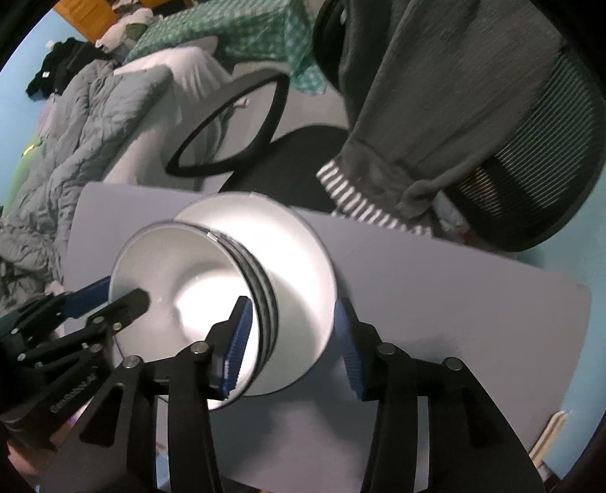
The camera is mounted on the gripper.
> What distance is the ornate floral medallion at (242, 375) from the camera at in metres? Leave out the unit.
not found
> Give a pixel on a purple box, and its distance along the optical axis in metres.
not in this picture
> Locate any table with one point.
(456, 303)
> What is the distance between the camera and point (171, 265) in metres? Leave out the unit.
0.157
